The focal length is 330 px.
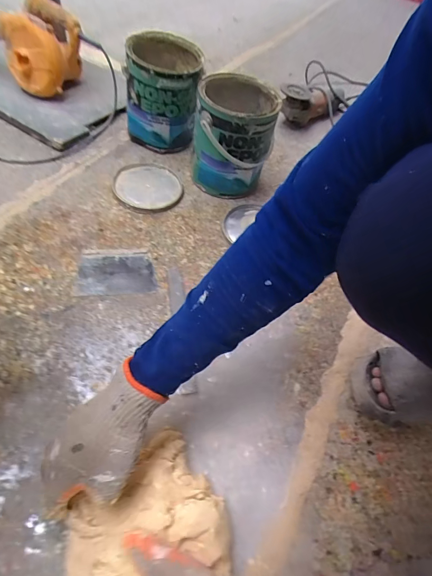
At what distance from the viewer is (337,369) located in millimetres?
557

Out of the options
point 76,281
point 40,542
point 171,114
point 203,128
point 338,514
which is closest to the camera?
point 40,542

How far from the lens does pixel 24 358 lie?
49.6 centimetres

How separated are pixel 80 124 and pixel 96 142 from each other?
0.235ft

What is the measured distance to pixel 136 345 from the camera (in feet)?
1.731

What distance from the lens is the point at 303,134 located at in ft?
3.492

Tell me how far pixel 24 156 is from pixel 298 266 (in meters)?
0.778

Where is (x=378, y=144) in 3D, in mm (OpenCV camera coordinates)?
(118, -104, 240)

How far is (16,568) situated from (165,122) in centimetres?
82.6

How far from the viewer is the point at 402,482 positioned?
475 mm

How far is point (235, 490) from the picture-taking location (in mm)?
434

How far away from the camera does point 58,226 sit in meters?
0.662

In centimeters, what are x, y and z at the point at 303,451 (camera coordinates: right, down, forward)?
(12.7, 23.5, 47.6)

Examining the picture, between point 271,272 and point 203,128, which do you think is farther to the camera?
point 203,128

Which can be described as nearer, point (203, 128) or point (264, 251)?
point (264, 251)

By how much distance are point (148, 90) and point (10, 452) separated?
74.8 cm

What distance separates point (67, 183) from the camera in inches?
29.17

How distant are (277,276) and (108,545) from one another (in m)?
0.337

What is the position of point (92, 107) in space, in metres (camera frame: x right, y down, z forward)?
(-0.357, -0.521, 0.951)

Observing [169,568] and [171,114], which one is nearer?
[169,568]

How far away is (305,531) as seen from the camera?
42.2 centimetres

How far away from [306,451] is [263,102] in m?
0.715

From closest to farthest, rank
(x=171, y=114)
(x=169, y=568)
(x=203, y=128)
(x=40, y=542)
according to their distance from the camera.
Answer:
(x=169, y=568) → (x=40, y=542) → (x=203, y=128) → (x=171, y=114)
